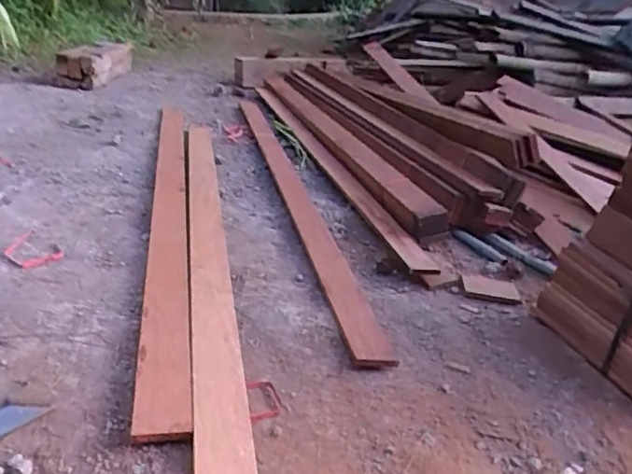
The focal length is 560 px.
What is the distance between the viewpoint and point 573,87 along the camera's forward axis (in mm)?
2025

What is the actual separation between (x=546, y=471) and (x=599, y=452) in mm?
89

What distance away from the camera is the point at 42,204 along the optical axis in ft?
3.893

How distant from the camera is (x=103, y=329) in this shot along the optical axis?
0.804 meters

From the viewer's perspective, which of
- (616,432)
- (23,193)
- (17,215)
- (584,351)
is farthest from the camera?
(23,193)

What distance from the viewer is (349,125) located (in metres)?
1.876

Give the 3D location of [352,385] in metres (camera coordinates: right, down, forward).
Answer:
(0.049, 0.201, 0.755)

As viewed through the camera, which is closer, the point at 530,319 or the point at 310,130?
the point at 530,319

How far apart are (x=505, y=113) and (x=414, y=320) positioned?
3.615ft

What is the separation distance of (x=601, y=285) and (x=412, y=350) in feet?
1.009

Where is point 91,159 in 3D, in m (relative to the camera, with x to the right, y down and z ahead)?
(-0.589, -0.204, 1.463)

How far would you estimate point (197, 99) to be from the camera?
227.4cm

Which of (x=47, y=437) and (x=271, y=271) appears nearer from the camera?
(x=47, y=437)

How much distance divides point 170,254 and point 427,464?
1.902ft

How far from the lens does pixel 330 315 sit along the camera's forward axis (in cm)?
86.7

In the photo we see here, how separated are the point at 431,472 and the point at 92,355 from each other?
0.461m

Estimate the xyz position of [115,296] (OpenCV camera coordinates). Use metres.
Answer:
(-0.317, 0.094, 0.883)

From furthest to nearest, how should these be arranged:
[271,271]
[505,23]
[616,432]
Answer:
[505,23] > [271,271] > [616,432]

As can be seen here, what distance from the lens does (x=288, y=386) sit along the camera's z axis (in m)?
0.738

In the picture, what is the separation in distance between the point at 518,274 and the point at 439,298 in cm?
20.0

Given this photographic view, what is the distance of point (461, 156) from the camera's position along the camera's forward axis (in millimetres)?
1370

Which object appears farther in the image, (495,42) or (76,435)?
(495,42)

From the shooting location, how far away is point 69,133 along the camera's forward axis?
1.647 m
